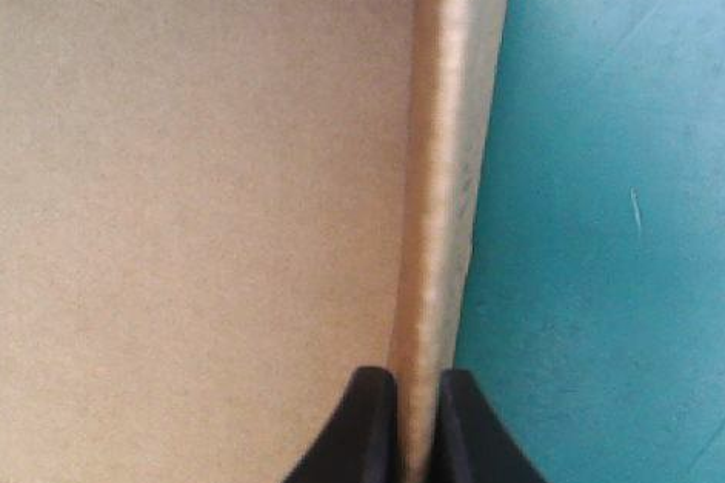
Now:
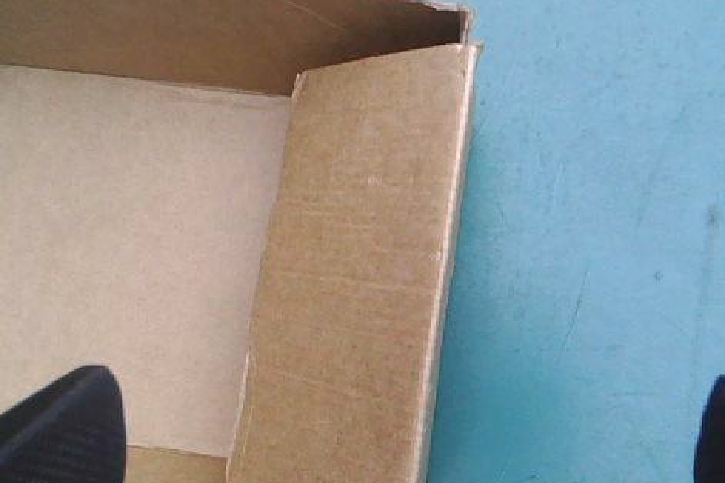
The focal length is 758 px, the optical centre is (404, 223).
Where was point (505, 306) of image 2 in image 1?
[596, 378]
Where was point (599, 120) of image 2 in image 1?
out of view
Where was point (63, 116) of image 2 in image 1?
out of view
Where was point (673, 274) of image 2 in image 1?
out of view
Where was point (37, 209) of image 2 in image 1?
out of view
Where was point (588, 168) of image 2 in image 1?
out of view
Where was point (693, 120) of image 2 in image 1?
out of view
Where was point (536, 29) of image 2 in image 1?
out of view
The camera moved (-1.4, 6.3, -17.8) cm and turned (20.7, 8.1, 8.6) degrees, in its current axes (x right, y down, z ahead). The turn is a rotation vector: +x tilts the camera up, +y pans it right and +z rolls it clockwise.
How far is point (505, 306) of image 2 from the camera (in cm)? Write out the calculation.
Match in image 1: (596, 378)
Lens distortion: small
With the camera's turn undone = (596, 378) rotated by (-20.7, -8.1, -8.6) degrees = (550, 662)
Shift in y = 662 - 306 = 356 px
Pixels from centre = 662 - 223 = 439 px
Depth = (focal length * move down - pixels from centre * move ahead) / shift = (758 * 6.3 - 439 * (-17.8)) / 356 = (4775.4 - (-7814.2)) / 356 = 12589.6 / 356 = 35.4 cm
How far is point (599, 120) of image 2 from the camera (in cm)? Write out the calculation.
Match in image 1: out of view, so can't triangulate
Depth ≈ 36.4 cm
